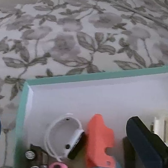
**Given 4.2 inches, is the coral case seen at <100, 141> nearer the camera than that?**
Nope

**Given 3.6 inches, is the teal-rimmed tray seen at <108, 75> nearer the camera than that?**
Nope

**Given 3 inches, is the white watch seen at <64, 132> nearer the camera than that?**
Nope

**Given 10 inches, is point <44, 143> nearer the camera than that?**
Yep

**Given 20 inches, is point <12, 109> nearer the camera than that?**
Yep

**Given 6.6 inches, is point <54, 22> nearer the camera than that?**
Nope

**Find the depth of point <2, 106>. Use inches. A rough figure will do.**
9 inches

